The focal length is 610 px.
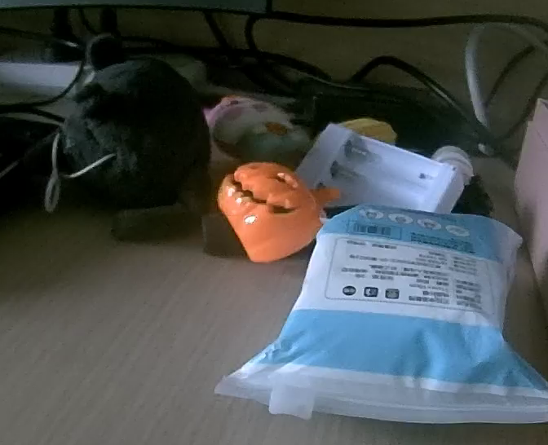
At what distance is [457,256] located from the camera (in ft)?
0.63

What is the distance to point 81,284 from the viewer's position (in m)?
0.23

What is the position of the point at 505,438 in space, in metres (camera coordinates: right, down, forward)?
(0.079, 0.067, 0.183)

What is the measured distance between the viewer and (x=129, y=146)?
0.26 meters

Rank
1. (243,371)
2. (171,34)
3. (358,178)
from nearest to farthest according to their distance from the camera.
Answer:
(243,371) < (358,178) < (171,34)

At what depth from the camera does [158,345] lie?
0.674 ft

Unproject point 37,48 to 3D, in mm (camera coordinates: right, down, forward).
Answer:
(-199, -161, 494)

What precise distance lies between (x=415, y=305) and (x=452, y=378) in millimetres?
24

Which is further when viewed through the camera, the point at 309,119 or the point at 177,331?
the point at 309,119

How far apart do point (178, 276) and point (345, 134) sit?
124mm

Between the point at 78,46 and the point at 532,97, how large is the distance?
35.3 centimetres

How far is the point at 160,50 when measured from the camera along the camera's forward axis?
480mm

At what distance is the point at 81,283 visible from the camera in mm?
234

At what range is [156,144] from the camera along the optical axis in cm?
26.5

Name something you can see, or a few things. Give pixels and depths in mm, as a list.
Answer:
- black plush (135, 141): 261 mm
- orange pumpkin toy (270, 210): 245 mm
- white battery charger (384, 165): 306 mm
- blue-and-white wipes pack (400, 312): 168 mm

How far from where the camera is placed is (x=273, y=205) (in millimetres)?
246

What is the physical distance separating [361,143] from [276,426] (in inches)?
6.93

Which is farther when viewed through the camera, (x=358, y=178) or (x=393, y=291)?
(x=358, y=178)
